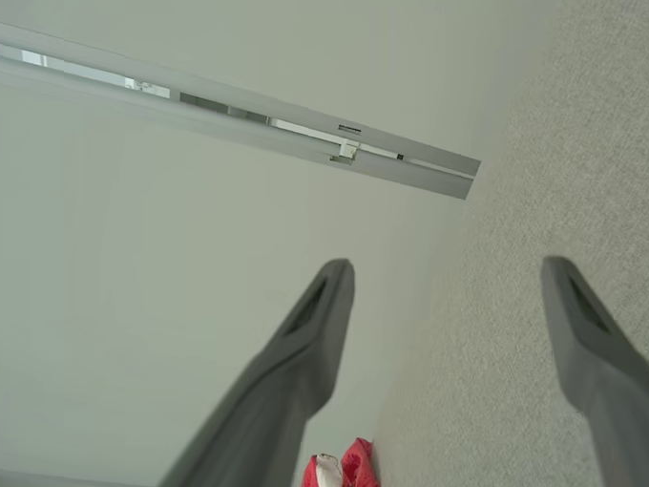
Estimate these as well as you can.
Q: please estimate depth for the point at [109, 320]
Report lengths in centimetres. Answer in JSON.
A: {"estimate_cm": 100.1}
Q: How far off is the point at [305, 119] from whoever took this picture? Report lengths in centimetres. Answer in JSON.
A: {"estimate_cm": 75.1}
Q: The point at [345, 237] vs the point at [289, 28], which is nearer the lens? Answer in JSON.
A: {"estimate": "point at [289, 28]"}
Q: Compared with the point at [478, 453], is the point at [170, 284] closer to the camera? Answer in JSON.
A: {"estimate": false}
Q: the depth at the point at [290, 383]? Report lengths in centimetres. Answer in JSON.
A: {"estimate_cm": 8.1}
Q: I want to know how far the point at [478, 453] is from the point at [170, 284]. Report lengths in centimetres. Answer in JSON.
A: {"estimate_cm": 74.8}
